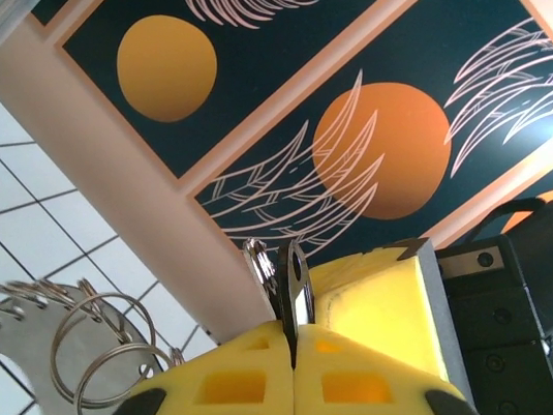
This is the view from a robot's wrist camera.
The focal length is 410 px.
[request] How much further away from here is the surface at <349, 102> than the surface at <243, 390>? Use inches.
[reply] about 23.4 inches
[request] Can you tell how far the surface at <64, 314> is from the camera? Use inches.
[reply] about 19.5 inches
[request] Tell me how far into the scene the surface at <310, 176> sits, measured from the camera. Use inches.
[reply] about 27.8 inches
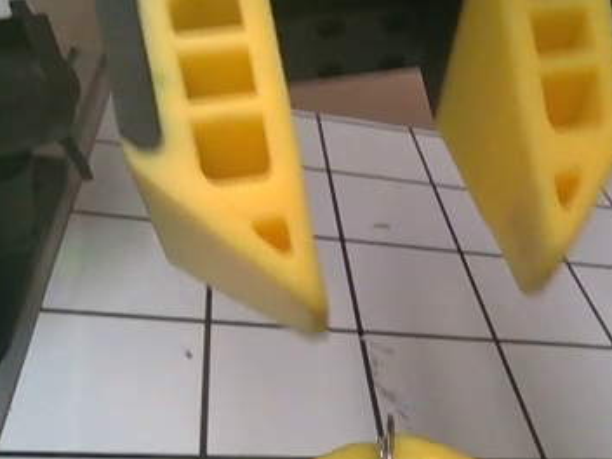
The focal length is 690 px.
[request] How much further away from here is the surface at <478, 383> than the surface at <472, 122>? Use inches.
[reply] about 11.9 inches
[request] Can you tell how far the surface at <266, 119> is from the camera? Use inches.
[reply] about 4.2 inches
[request] Tell me how far into the scene the surface at <46, 225> sits, measured from the camera. Use inches.
[reply] about 18.9 inches
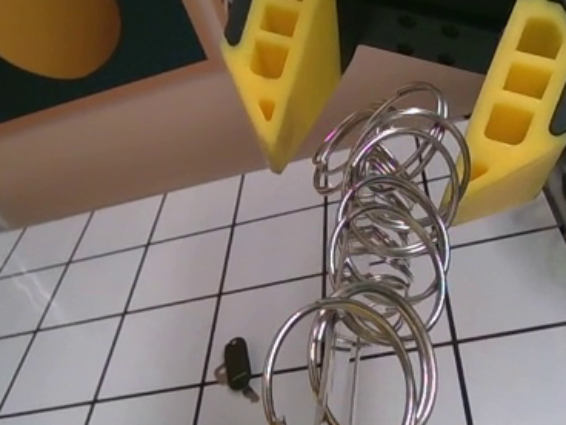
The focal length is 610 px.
[request] Can you tell how far the surface at <465, 54> is from the camera? Use inches.
[reply] about 8.5 inches
[request] Tell me how far into the scene the surface at <54, 85> sits, measured from the camera. Use inches.
[reply] about 29.7 inches
